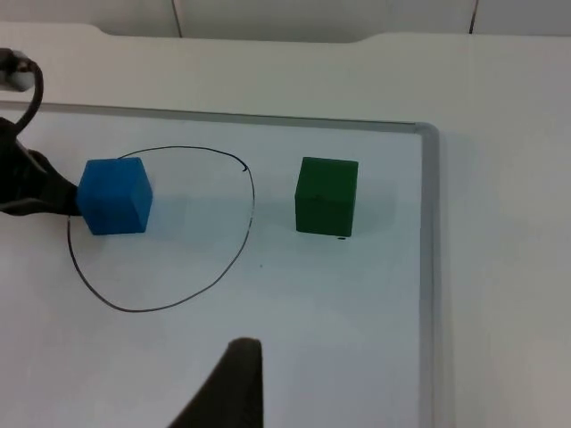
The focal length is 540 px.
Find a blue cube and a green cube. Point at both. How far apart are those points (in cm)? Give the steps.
Blue cube: pixel (114, 197), depth ≈ 46.6 cm
Green cube: pixel (327, 197), depth ≈ 45.0 cm
Offset in the image plane ≈ 18.1 cm
Depth offset = 46.6 − 45.0 = 1.6 cm
Distance = √(offset in the image plane² + depth offset²) = √(18.1² + 1.6²) = 18.2 cm
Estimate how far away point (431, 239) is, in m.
0.48
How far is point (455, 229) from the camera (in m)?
0.48
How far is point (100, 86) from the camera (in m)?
0.68
